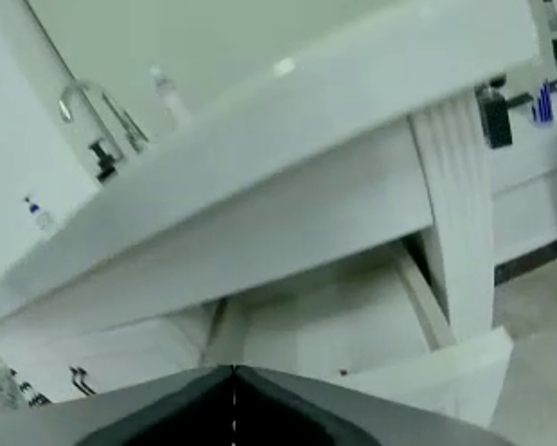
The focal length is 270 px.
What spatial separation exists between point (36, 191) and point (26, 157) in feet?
0.36

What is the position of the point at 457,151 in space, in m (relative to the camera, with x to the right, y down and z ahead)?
(0.120, -0.047, 0.166)

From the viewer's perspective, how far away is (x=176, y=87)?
72.5 cm

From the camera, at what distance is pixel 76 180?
0.66m

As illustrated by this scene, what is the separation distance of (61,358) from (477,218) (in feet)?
2.04

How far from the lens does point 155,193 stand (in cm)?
15.3

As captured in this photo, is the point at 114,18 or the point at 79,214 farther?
the point at 114,18

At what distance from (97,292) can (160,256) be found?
114mm

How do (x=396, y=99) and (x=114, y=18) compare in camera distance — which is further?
(x=114, y=18)

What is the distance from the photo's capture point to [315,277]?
38.0 cm

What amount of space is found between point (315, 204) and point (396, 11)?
124 mm

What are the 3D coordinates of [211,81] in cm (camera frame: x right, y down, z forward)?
(-18.6, -40.9, 71.9)

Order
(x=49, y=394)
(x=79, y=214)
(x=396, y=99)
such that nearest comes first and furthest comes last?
(x=396, y=99)
(x=79, y=214)
(x=49, y=394)

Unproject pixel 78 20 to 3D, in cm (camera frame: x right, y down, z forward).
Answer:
(-61.2, -65.7, 60.9)

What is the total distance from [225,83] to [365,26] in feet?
2.34

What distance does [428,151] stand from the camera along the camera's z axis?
0.551 ft

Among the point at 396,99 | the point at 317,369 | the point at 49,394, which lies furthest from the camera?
the point at 49,394

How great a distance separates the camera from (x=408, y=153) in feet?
0.56

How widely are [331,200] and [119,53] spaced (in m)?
0.87

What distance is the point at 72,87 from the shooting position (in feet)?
1.43

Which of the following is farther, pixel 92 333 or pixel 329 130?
pixel 92 333

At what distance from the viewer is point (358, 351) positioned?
286 mm

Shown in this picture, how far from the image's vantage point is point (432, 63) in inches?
4.33
